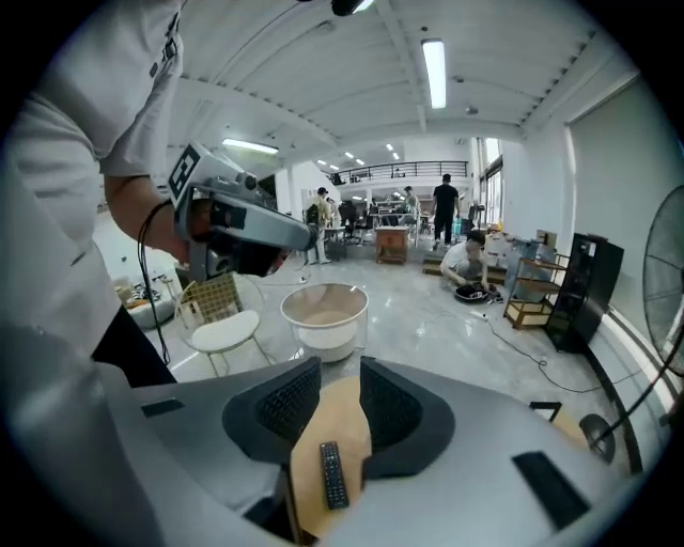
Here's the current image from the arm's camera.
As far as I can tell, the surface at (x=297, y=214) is 14.3 ft from the camera.
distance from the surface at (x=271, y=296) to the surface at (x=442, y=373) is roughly 6.9 ft
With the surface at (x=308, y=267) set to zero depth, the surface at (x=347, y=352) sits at -7.2 ft.
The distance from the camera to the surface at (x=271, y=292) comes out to 7.5 ft.
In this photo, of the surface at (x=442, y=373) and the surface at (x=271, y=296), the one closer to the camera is the surface at (x=442, y=373).
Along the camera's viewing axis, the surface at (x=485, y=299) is 5.5 ft out.
